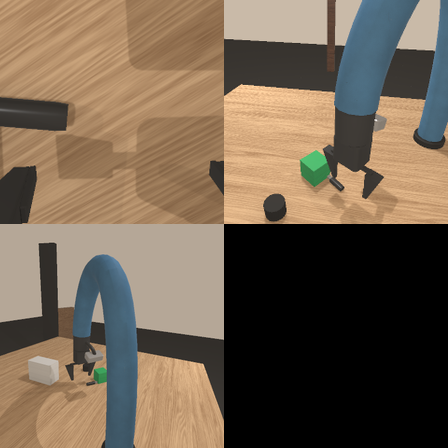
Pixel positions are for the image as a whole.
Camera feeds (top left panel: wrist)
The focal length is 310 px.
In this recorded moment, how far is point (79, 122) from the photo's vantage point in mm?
165

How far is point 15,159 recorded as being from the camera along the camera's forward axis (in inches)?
6.66

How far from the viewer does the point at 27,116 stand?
0.147 m

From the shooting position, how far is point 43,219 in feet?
0.612

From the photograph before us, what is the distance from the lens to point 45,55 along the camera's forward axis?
0.148 metres

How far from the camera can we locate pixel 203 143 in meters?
0.177

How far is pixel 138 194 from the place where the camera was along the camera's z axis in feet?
0.609

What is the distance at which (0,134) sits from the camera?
0.533 feet
